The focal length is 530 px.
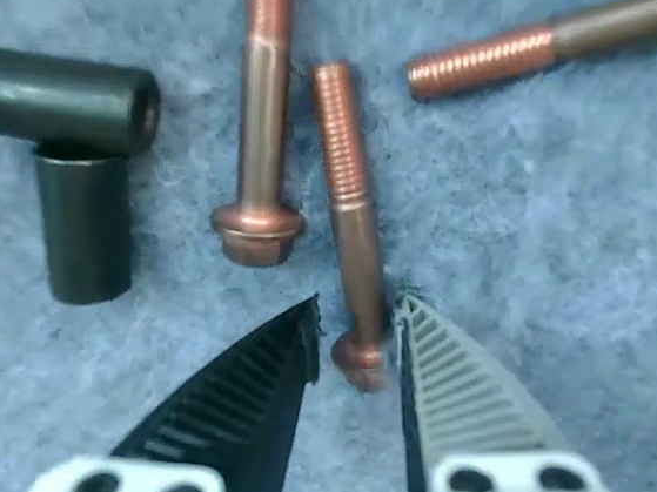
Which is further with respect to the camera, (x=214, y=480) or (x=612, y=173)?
(x=612, y=173)

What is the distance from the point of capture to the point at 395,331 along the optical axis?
0.402 feet

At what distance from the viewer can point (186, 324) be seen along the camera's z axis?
13.7 centimetres

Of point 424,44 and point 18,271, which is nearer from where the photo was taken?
point 424,44

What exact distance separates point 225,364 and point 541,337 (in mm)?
77

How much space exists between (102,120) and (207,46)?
0.03 metres

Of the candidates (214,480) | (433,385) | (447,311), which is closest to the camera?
(214,480)

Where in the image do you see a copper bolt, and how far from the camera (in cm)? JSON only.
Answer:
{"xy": [350, 226], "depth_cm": 11.4}

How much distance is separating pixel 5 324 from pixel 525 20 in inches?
5.69

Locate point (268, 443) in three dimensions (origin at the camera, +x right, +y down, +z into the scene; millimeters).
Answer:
(-11, 35, 96)

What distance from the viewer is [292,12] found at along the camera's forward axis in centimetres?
10.2

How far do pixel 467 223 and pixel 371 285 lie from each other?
0.03 metres

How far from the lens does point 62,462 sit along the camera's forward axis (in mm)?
160

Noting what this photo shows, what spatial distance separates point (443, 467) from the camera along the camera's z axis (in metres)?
0.08

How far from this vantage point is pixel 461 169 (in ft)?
0.38

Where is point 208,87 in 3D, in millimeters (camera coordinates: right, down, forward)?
(-26, -34, 113)

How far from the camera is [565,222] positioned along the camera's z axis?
0.388ft

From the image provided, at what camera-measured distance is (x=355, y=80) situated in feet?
0.36
